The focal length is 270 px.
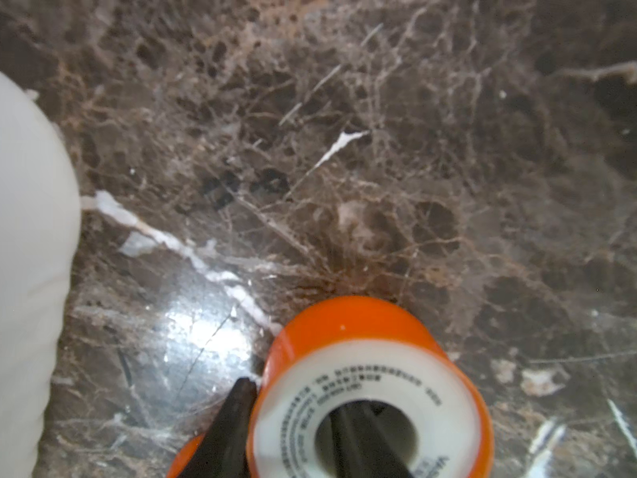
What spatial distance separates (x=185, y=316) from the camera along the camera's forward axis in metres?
0.098

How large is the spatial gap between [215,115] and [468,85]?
79 millimetres

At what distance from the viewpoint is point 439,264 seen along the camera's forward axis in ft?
0.319

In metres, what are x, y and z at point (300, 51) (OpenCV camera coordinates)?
(-0.006, -0.053, 0.081)

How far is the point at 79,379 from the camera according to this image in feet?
0.334

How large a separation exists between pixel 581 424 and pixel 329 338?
11.2 centimetres

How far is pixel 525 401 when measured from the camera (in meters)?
0.111

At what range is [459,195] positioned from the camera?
92 mm

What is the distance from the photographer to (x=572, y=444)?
115 millimetres

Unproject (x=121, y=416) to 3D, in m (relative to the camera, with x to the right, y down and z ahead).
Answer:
(-0.084, 0.070, 0.106)

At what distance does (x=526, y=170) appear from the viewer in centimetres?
9.2

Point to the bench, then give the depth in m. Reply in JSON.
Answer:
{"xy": [368, 165], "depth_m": 0.089}

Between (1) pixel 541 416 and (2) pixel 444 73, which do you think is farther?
(1) pixel 541 416

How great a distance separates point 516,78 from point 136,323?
0.150 meters

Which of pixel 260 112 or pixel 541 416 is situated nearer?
pixel 260 112

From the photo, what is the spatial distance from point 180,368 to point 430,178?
4.46 inches

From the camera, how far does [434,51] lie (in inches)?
3.26
